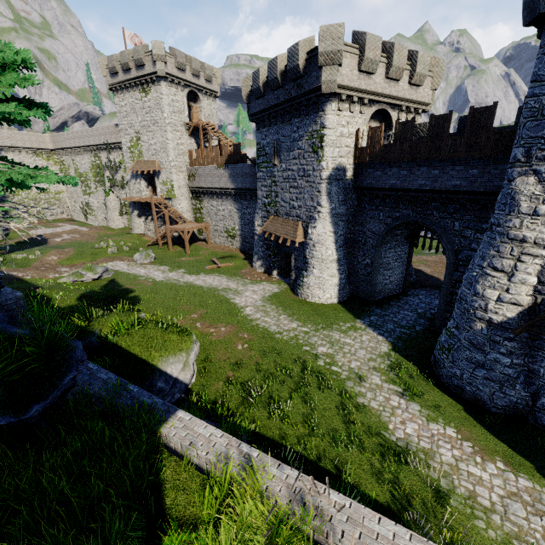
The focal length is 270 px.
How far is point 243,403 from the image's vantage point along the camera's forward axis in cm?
1174

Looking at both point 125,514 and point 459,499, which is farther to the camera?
point 459,499

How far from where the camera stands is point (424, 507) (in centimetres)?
801

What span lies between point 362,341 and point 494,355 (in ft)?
20.4

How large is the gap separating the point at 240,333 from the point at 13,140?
58.8m

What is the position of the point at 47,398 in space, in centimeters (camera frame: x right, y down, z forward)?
(-364, 203, 441)

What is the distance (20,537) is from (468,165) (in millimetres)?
18533

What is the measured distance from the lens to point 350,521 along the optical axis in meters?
3.59

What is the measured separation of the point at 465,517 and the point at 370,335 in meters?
9.39

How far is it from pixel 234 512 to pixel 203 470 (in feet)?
3.53

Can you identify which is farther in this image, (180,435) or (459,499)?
(459,499)

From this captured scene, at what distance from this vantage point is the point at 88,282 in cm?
2523

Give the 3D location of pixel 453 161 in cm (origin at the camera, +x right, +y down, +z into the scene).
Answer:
(935, -574, 1408)

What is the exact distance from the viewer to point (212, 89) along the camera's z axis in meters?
38.8

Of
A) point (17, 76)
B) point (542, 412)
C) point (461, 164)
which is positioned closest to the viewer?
point (17, 76)

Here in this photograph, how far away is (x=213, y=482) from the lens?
3.79m

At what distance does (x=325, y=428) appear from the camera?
34.5 feet

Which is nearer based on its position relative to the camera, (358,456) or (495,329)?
(358,456)

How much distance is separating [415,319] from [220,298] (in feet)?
46.8

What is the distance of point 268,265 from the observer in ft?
89.5

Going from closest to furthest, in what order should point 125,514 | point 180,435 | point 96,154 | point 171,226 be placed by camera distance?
point 125,514 → point 180,435 → point 171,226 → point 96,154

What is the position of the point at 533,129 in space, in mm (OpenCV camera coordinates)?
(8950, -4920, 9344)

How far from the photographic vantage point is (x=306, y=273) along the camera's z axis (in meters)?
21.0
